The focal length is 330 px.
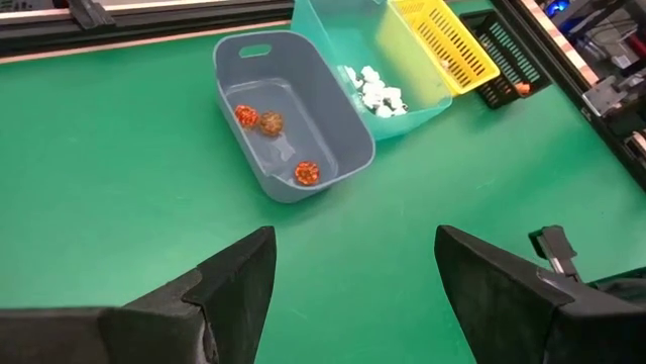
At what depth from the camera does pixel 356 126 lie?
0.310 meters

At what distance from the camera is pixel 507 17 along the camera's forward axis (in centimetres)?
67.7

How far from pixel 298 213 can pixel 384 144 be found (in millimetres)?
149

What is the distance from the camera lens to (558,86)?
2.159 feet

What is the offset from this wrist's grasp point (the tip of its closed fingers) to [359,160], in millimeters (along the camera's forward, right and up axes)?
(199, 22, 43)

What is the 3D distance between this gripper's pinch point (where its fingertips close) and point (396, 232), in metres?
0.251

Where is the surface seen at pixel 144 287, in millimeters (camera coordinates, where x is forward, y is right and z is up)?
(238, -133, -75)

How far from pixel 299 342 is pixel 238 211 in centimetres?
12.1

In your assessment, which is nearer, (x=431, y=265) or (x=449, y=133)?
(x=431, y=265)

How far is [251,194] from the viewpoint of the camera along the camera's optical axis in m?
0.302

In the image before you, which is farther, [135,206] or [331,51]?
[331,51]

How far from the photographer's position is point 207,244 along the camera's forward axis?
26.8 centimetres

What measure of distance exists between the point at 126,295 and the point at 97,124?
0.144 m

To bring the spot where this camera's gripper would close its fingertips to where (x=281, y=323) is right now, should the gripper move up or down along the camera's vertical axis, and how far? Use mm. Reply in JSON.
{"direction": "down", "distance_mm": 93}

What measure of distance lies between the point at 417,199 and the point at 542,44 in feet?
1.781

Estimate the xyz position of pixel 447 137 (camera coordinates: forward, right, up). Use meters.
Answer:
(0.449, 0.167, 0.066)

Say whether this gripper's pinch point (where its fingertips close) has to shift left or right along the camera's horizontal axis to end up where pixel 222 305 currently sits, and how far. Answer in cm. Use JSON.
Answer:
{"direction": "left", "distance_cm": 3.1}

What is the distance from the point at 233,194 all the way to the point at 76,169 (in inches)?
4.75

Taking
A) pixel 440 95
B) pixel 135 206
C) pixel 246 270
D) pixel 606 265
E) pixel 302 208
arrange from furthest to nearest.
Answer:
pixel 606 265, pixel 440 95, pixel 302 208, pixel 135 206, pixel 246 270

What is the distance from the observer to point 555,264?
34.1 centimetres

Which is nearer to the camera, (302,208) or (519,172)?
(302,208)

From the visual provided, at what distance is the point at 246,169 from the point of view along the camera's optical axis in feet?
1.016

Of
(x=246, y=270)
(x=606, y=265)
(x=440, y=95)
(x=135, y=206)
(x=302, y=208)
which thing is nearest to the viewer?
(x=246, y=270)

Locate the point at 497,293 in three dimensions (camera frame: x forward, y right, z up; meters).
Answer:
(0.074, 0.039, -0.025)

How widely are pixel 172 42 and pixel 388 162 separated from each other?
10.42 inches

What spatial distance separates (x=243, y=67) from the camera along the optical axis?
0.319m

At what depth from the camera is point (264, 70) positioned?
1.099 feet
